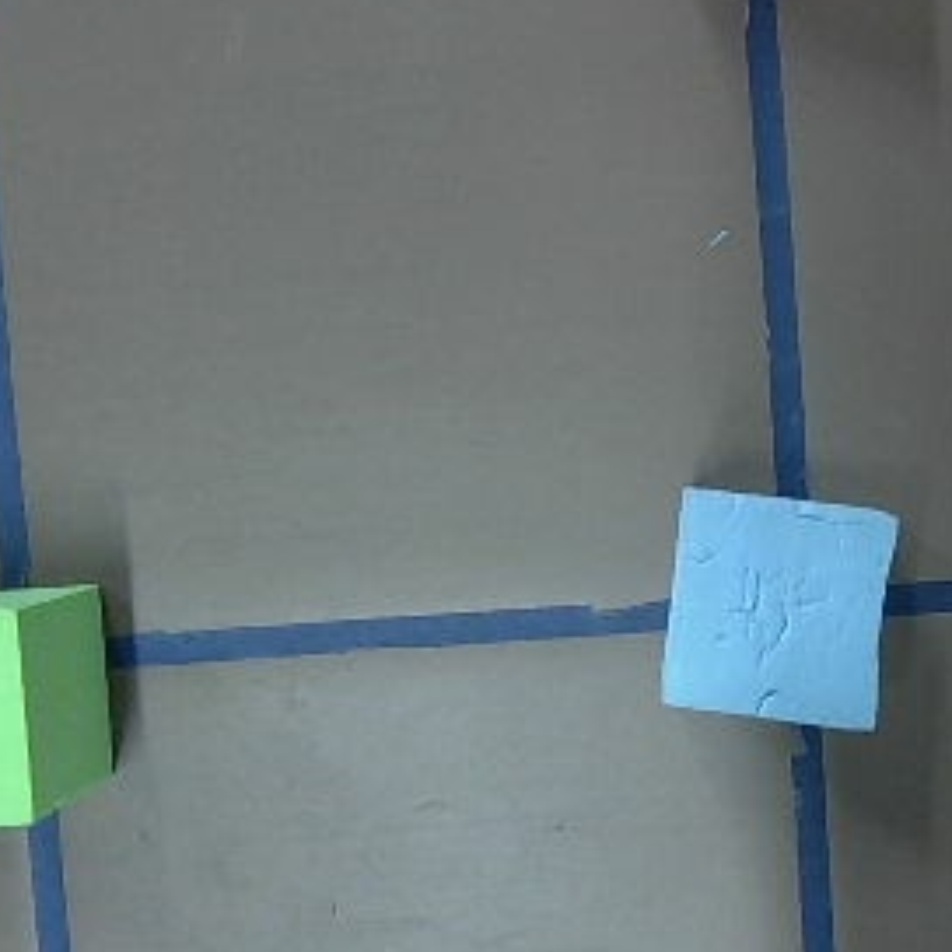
**Question:** Across, is the pale blue block bigger than 5 inches? Return a boolean.
**Answer:** false

**Question:** please estimate depth for the pale blue block
**Answer:** About 18.0 inches.

